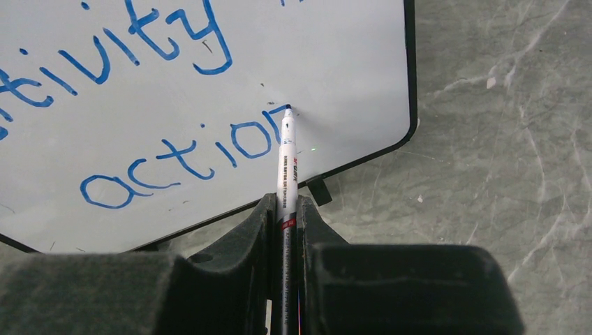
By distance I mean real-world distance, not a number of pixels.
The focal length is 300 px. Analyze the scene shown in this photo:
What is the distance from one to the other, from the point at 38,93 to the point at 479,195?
0.307 metres

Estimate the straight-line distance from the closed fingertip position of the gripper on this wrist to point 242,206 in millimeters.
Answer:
98

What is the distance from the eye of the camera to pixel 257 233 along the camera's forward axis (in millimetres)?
97

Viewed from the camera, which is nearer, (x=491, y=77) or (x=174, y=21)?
(x=174, y=21)

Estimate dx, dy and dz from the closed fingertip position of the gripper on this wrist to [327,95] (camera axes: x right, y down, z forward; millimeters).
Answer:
(22, -62, 36)

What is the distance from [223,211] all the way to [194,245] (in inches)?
2.16

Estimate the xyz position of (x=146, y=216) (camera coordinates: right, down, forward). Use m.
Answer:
(-0.114, 0.037, 0.221)

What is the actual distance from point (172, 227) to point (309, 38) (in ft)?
0.571

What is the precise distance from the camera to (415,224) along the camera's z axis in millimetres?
257

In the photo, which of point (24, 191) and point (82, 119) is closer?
point (82, 119)

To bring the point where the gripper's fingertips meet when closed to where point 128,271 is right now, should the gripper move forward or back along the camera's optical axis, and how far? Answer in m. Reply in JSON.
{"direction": "back", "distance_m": 0.115}

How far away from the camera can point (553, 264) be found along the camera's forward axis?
0.811 feet

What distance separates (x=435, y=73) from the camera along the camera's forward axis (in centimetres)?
27.2

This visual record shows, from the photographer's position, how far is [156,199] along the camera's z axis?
0.211m

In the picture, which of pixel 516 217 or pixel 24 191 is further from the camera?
pixel 516 217

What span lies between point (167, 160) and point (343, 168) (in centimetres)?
12.6

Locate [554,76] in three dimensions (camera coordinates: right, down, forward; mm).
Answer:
(224, -80, 265)

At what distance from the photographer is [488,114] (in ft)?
0.869

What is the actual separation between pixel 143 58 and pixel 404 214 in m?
0.221

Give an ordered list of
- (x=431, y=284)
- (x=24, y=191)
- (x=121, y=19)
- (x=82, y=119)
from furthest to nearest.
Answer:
(x=24, y=191), (x=82, y=119), (x=121, y=19), (x=431, y=284)

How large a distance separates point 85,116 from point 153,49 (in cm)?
5.4

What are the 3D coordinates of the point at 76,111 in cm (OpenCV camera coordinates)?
(-11.6, -2.8, 15.5)

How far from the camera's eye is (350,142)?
21.8cm

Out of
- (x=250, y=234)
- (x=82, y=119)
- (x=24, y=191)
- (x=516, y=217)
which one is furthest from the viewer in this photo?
(x=516, y=217)

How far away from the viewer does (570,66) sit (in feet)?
0.871

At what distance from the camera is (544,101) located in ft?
0.864

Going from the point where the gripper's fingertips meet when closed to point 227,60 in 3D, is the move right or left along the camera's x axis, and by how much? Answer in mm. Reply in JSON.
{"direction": "left", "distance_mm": 32}
